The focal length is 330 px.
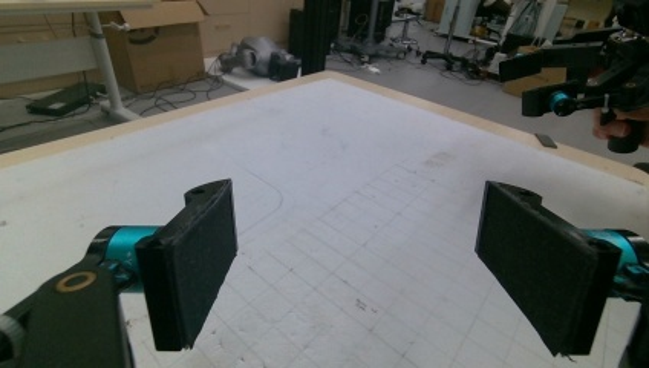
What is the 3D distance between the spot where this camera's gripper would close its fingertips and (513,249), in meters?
0.05

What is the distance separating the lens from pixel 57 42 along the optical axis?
1490 mm

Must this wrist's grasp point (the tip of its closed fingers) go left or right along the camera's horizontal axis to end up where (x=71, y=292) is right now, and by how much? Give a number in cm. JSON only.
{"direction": "left", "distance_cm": 5.3}

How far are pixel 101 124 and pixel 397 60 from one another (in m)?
2.81

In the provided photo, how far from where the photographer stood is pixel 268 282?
237 mm

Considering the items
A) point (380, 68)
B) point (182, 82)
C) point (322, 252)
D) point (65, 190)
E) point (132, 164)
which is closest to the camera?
point (322, 252)

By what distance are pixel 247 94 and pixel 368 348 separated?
1.530 feet

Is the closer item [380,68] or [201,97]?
[201,97]

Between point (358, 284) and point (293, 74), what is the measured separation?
2376 mm

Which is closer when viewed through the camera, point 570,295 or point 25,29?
point 570,295

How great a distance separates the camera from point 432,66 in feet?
11.31

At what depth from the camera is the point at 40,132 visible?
1.67 metres

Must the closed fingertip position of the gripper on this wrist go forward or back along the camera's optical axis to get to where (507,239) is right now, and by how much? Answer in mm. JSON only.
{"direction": "back", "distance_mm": 25}

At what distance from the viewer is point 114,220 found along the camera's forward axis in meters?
0.28

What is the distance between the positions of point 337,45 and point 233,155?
3475mm

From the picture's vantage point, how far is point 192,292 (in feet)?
0.24

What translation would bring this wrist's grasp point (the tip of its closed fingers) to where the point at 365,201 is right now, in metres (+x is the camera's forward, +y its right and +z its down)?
(0.213, 0.030, 0.010)

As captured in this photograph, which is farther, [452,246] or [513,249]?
[452,246]

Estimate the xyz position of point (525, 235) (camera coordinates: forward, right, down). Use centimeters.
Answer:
(8.1, 4.9, 1.3)

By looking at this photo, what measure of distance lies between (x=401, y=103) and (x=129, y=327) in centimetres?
49.9

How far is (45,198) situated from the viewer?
0.29m

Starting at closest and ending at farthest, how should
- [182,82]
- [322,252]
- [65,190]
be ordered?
[322,252] → [65,190] → [182,82]

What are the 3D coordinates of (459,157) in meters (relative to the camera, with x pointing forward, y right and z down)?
(0.421, 0.171, -0.034)

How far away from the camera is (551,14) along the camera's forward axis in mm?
2962

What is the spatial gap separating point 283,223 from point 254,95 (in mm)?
330

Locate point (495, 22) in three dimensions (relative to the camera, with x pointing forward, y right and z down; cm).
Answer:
(352.5, 182.1, -172.9)

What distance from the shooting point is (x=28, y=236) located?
9.95 inches
